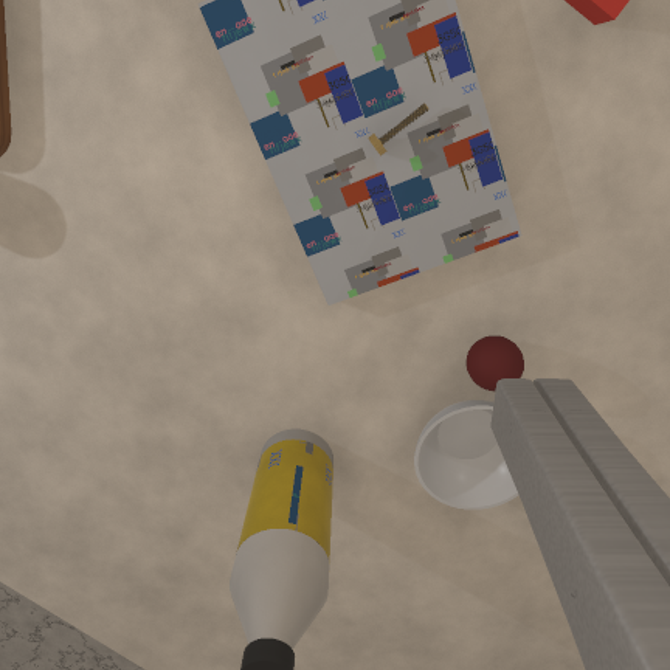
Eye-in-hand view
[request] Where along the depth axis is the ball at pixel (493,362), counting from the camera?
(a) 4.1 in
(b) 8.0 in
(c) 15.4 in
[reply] (c) 15.4 in
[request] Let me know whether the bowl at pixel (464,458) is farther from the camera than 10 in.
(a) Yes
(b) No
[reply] (a) Yes
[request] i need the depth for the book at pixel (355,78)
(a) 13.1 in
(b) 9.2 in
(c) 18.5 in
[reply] (a) 13.1 in
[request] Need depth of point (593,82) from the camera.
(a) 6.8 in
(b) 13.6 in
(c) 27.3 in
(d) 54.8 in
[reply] (b) 13.6 in
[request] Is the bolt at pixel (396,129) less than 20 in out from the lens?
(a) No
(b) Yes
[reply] (b) Yes
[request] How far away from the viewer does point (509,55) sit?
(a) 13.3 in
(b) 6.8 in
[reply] (a) 13.3 in
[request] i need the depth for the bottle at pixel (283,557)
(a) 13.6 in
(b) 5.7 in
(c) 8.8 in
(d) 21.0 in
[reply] (a) 13.6 in
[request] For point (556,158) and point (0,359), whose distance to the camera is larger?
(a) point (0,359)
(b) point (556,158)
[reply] (a) point (0,359)
